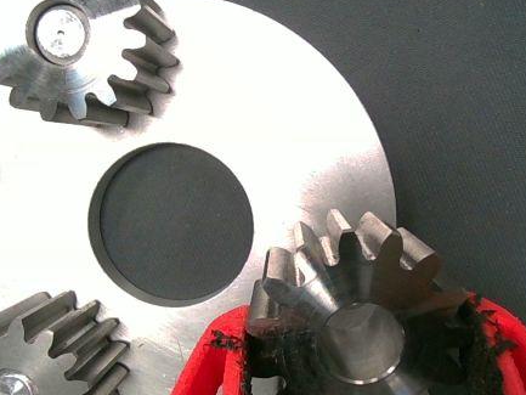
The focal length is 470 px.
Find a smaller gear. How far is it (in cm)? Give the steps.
Location: (352, 310)
Opposite edges: (249, 312), (459, 345)
Size in the image = sqrt((459 - 249)**2 + (345 - 312)**2) = 213 px
Physical size ~ 3.9 cm
Depth = focal length * physical size / size in the image = 470 * 3.9 / 213 = 8.6 cm
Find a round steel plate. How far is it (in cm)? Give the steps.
Location: (258, 100)
Opposite edges: (22, 298), (312, 48)
Size in the image = sqrt((312 - 22)**2 + (298 - 48)**2) = 383 px
Physical size ~ 11.7 cm
Depth = focal length * physical size / size in the image = 470 * 11.7 / 383 = 14.4 cm
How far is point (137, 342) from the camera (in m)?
0.14
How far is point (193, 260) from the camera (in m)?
0.15
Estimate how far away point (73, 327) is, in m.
0.13
